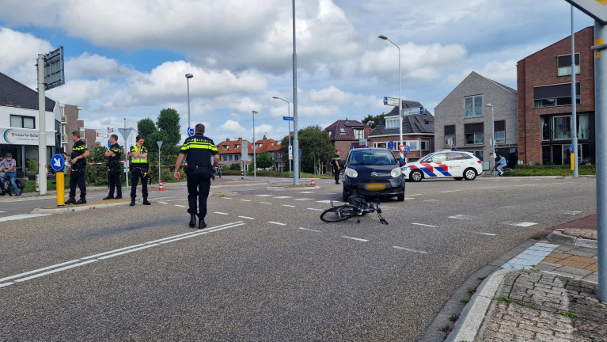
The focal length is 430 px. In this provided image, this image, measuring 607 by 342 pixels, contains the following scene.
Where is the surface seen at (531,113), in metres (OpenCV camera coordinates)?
(22.15, -5.58, 41.31)

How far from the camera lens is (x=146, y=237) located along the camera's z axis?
22.6 feet

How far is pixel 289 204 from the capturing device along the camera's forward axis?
11.6 metres

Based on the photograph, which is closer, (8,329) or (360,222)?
(8,329)

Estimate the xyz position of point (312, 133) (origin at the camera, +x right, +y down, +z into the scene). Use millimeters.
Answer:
(1362, -5880, 66500)

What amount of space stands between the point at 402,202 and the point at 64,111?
258ft

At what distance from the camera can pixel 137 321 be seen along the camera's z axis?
3.34 metres

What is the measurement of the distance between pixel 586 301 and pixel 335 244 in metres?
3.36

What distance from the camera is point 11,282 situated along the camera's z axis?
443 centimetres

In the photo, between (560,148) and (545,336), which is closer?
(545,336)

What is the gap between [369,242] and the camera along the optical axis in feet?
20.9

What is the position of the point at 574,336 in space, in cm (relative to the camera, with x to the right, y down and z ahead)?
(178, 109, 280)

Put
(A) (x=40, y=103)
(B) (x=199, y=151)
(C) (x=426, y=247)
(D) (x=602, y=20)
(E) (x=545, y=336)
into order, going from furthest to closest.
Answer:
(A) (x=40, y=103)
(B) (x=199, y=151)
(C) (x=426, y=247)
(D) (x=602, y=20)
(E) (x=545, y=336)

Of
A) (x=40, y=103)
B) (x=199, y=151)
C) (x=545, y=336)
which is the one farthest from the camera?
(x=40, y=103)

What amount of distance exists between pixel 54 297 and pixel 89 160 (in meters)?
25.0

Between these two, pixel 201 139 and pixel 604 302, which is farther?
pixel 201 139

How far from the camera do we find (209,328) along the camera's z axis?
10.5ft

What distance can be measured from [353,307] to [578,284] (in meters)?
2.08

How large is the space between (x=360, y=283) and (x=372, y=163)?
25.2 feet

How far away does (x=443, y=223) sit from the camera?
8086 mm

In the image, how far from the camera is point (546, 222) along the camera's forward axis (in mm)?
8000

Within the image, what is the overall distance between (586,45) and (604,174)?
42.9 meters

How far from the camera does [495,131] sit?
1812 inches
